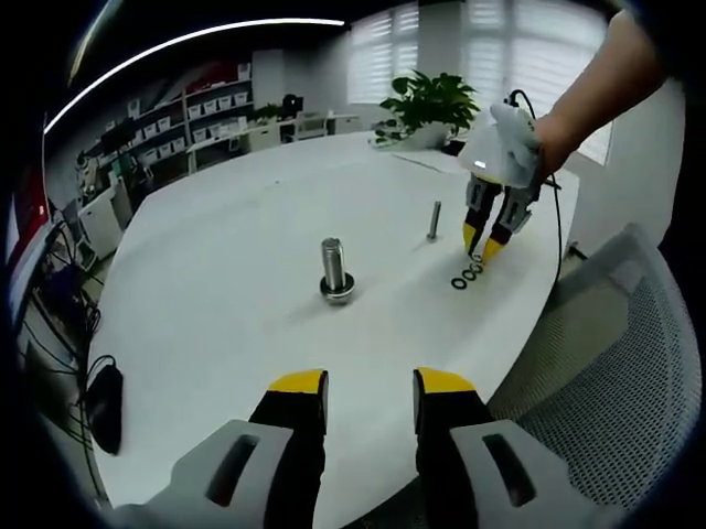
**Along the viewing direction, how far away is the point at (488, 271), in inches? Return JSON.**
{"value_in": 11.1}

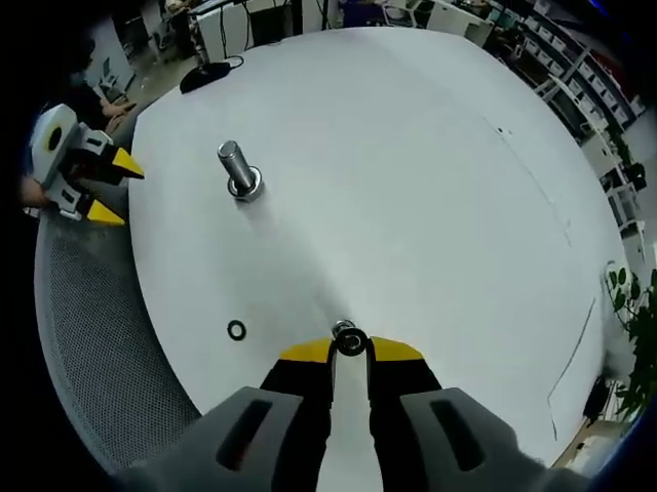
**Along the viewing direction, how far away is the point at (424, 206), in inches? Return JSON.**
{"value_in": 8.5}

